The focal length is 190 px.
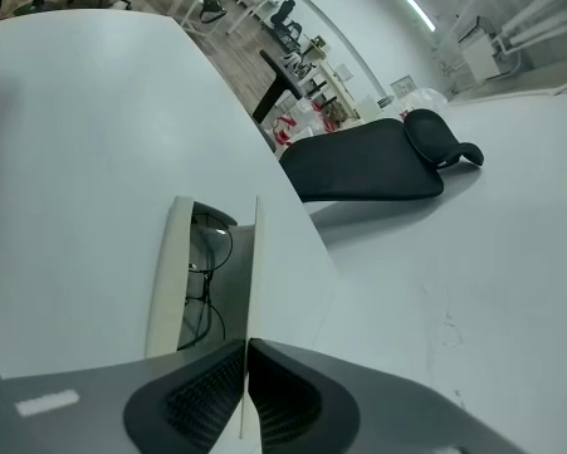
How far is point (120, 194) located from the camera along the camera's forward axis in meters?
0.112

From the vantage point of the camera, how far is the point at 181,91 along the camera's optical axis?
191 mm

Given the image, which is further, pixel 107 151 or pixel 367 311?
pixel 367 311

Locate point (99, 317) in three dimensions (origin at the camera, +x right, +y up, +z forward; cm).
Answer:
(-11.5, -5.6, 7.8)

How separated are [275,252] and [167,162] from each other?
6.16 inches

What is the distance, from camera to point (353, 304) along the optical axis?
275mm

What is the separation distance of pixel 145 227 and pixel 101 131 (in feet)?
0.315

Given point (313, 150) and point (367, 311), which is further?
point (313, 150)

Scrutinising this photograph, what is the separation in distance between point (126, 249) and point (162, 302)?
1.85 inches

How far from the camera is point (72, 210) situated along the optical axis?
3.20 inches

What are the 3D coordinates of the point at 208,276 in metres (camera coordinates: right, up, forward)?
(-0.060, -0.039, 0.140)

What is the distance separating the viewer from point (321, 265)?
1.026 feet

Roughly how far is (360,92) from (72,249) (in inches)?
223.56

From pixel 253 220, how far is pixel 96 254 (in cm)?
15.9

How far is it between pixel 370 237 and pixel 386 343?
0.921 ft

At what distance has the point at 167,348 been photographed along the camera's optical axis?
0.334 feet

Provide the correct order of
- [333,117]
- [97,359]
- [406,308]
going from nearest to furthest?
[97,359]
[406,308]
[333,117]

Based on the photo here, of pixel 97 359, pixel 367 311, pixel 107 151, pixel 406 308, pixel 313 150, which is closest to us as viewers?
pixel 97 359

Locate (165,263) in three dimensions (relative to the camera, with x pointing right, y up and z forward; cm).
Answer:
(-8.5, -2.5, 11.9)

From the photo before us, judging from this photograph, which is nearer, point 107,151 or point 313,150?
point 107,151

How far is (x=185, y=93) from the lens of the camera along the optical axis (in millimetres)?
195

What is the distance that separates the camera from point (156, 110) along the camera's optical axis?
0.157 metres

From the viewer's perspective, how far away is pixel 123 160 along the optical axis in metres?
0.120
